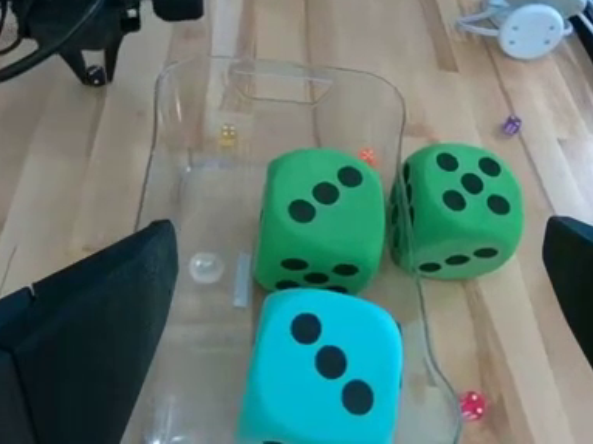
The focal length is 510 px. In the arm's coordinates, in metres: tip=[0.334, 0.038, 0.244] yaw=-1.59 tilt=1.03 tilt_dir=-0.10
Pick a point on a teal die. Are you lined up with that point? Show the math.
Teal die: at (324, 375)
Spot straight below the gripper: (302, 422)
Offset right in the image ≈ 0.011 m
Offset up in the image ≈ 0.022 m
Image right, in the arm's axes = (cos(yaw), sin(yaw)) = (cos(-1.59), sin(-1.59)) = (-0.019, -1.000)
Image up, in the arm's axes = (-sin(yaw), cos(yaw)) = (1.000, -0.019)
Move = offset right × image right + offset up × image up = 0.011 × (-0.019, -1.000) + 0.022 × (1.000, -0.019) = (0.022, -0.011) m
Goal = tip + move = (0.334, 0.038) + (0.022, -0.011) = (0.356, 0.027) m
Distance to move = √(0.022² + (-0.011)²) = 0.025 m
Lined up (within 0.02 m)? 0.025 ≥ 0.02, so no
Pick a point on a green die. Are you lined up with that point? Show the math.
Green die: at (321, 234)
Spot straight below the gripper: (302, 422)
Offset right in the image ≈ 0.008 m
Offset up in the image ≈ 0.103 m
Image right, in the arm's axes = (cos(yaw), sin(yaw)) = (cos(-1.59), sin(-1.59)) = (-0.019, -1.000)
Image up, in the arm's axes = (-sin(yaw), cos(yaw)) = (1.000, -0.019)
Move = offset right × image right + offset up × image up = 0.008 × (-0.019, -1.000) + 0.103 × (1.000, -0.019) = (0.103, -0.010) m
Goal = tip + move = (0.334, 0.038) + (0.103, -0.010) = (0.437, 0.028) m
Distance to move = √(0.103² + (-0.010)²) = 0.103 m
Lined up (within 0.02 m)? 0.103 ≥ 0.02, so no
